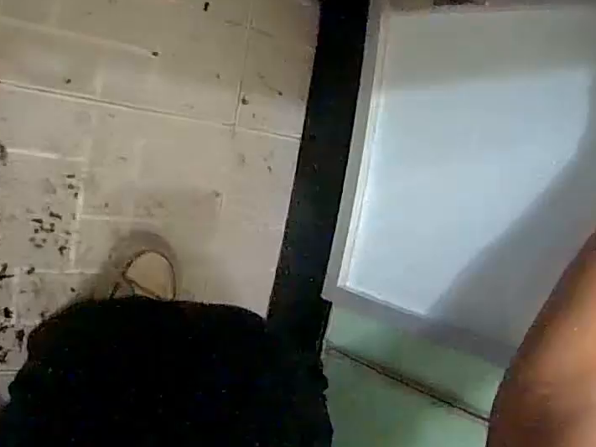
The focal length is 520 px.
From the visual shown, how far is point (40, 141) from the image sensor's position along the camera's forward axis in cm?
44.0

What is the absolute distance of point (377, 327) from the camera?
54.5 centimetres

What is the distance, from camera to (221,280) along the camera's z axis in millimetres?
631

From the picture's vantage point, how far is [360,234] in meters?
0.554

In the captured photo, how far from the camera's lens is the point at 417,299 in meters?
0.510

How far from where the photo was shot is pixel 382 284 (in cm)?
53.8

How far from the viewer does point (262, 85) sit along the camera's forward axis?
0.605 metres
